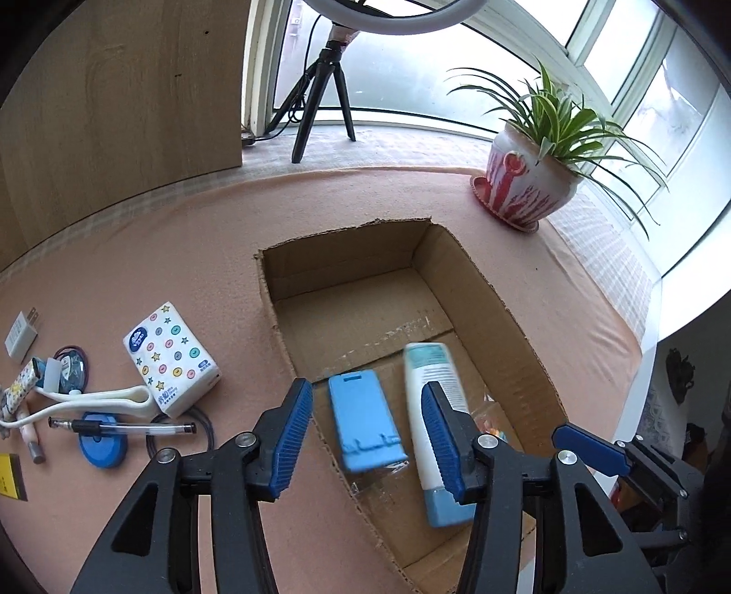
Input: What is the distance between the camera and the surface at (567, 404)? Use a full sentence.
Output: Measured from the camera, the surface at (567, 404) is 24.5 cm away.
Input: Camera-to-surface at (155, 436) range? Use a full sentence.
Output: The distance from the camera to the surface at (155, 436) is 15.1 cm.
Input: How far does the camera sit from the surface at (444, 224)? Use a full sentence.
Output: Measured from the camera, the surface at (444, 224) is 35.1 cm away.
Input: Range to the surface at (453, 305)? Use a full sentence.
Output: The surface at (453, 305) lies at roughly 24.3 cm from the camera.
